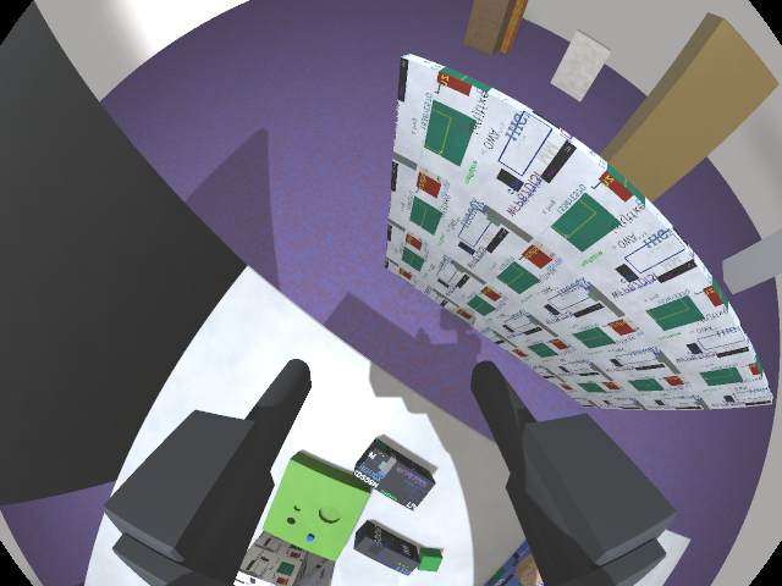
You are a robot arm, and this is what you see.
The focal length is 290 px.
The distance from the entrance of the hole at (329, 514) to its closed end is 7 mm.
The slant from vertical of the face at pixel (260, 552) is 0°.
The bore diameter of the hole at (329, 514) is 22 mm.
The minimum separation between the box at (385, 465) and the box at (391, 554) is 52 mm.
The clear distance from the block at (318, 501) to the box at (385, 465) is 9 mm.
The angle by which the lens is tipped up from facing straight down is 17°.
